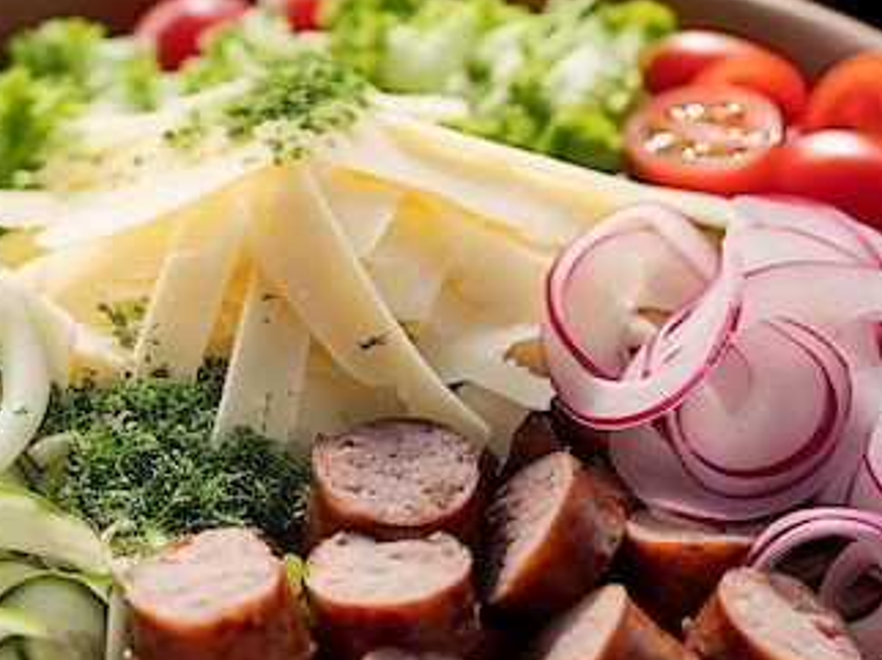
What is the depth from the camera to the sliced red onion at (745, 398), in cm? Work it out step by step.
Edge pixels: (827, 340), (706, 490)
Actual span across the view ≈ 3.6 cm
Span in the image = √((827 − 706)² + (490 − 340)²) = 193 px
Focal length ≈ 3940 px
Distance = focal length × actual span / span in the image = 3940 × 3.6 / 193 = 73.5 cm
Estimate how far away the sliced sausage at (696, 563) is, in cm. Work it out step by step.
Edge pixels: (627, 520), (752, 543)
Actual span across the view ≈ 2.3 cm
Span in the image = √((752 − 627)² + (543 − 520)²) = 127 px
Distance = focal length × actual span / span in the image = 3940 × 2.3 / 127 = 71.4 cm
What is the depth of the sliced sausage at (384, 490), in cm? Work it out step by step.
Edge pixels: (310, 482), (484, 482)
Actual span across the view ≈ 3.2 cm
Span in the image = 484 − 310 = 174 px
Distance = focal length × actual span / span in the image = 3940 × 3.2 / 174 = 72.5 cm
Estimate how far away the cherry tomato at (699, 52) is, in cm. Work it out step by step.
Edge pixels: (646, 90), (746, 41)
Actual span across the view ≈ 2.4 cm
Span in the image = √((746 − 646)² + (90 − 41)²) = 111 px
Distance = focal length × actual span / span in the image = 3940 × 2.4 / 111 = 85.2 cm
